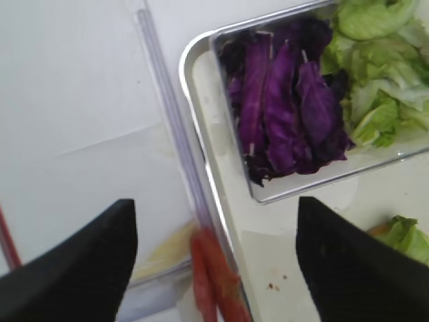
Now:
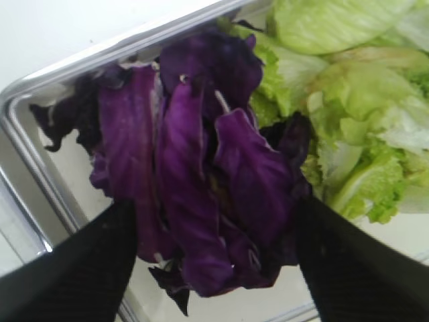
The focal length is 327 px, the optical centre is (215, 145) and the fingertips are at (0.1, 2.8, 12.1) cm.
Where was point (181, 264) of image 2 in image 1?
[267, 149]
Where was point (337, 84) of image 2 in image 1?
[367, 48]
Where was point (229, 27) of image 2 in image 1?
[317, 15]
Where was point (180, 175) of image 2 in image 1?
[276, 94]
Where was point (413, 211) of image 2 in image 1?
[403, 141]
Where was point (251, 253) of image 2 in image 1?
[306, 151]
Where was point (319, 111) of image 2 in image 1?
[356, 61]
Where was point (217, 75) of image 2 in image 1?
[304, 42]
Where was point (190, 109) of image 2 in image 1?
[288, 58]
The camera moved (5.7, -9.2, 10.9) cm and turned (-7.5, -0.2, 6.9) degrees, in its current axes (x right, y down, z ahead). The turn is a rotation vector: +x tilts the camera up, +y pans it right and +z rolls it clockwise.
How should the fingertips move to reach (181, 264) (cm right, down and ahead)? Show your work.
Match in image 1: (267, 149)
Lens distortion: small
Without the rotation = (267, 149) rotated by (7.5, 0.2, -6.9) degrees = (266, 100)
Shift in y = 100 - 264 = -164 px
Pixels from centre = 100 - 145 = -45 px
Depth = (focal length × move down - pixels from centre × move ahead) / shift = (327 × (-9.2) - (-45) × 10.9) / (-164) = (-3008.4 - (-490.5)) / (-164) = -2517.9 / (-164) = 15.4 cm
Right of the camera = (x - centre x) × depth / focal length = (181 - 215) × 15.4 / 327 = -1.6 cm
Down from the camera = (y - centre y) × depth / focal length = (264 - 145) × 15.4 / 327 = 5.6 cm
From the fingertips = (right, down, depth) - fingertips = (-1.6, 5.6, 15.4) - (0.1, 2.8, 12.1) = (-1.7, 2.8, 3.3) cm
Between the fingers? no
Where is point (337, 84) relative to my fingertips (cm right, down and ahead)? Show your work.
Match in image 1: (367, 48)
Lens distortion: small
Without the rotation = (367, 48) rotated by (7.5, 0.2, -6.9) degrees = (360, -20)
Shift in y = -20 - 84 = -104 px
Pixels from centre = -20 - 145 = -165 px
Depth = (focal length × move down - pixels from centre × move ahead) / shift = (327 × (-9.2) - (-165) × 10.9) / (-104) = (-3008.4 - (-1798.5)) / (-104) = -1209.9 / (-104) = 11.6 cm
Right of the camera = (x - centre x) × depth / focal length = (337 - 215) × 11.6 / 327 = 4.3 cm
Down from the camera = (y - centre y) × depth / focal length = (84 - 145) × 11.6 / 327 = -2.2 cm
From the fingertips = (right, down, depth) - fingertips = (4.3, -2.2, 11.6) - (0.1, 2.8, 12.1) = (4.2, -5.0, -0.5) cm
Between the fingers? no
